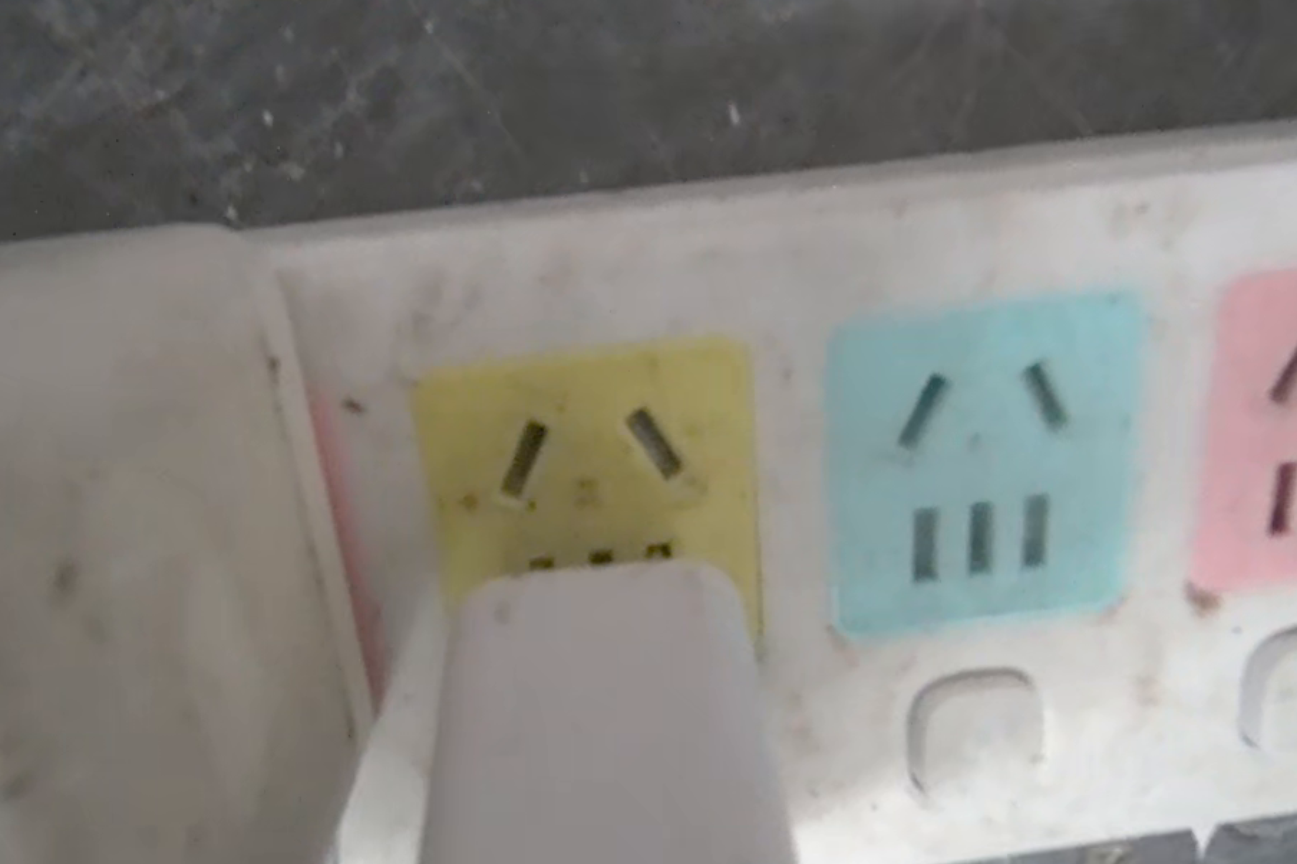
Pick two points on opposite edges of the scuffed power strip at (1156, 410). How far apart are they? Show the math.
Real size ≈ 8.2 cm
Endpoints: (1129, 144), (1200, 835)
Size in the image = √((1200 − 1129)² + (835 − 144)²) = 695 px
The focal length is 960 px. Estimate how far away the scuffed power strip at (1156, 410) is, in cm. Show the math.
Distance = focal length × real size / size in the image = 960 × 8.2 / 695 = 11.3 cm
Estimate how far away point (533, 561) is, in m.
0.104
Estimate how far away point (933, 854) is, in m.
0.126
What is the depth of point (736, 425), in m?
0.103
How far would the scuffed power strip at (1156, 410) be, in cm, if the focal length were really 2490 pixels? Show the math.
Distance = focal length × real size / size in the image = 2490 × 8.2 / 695 = 29.4 cm
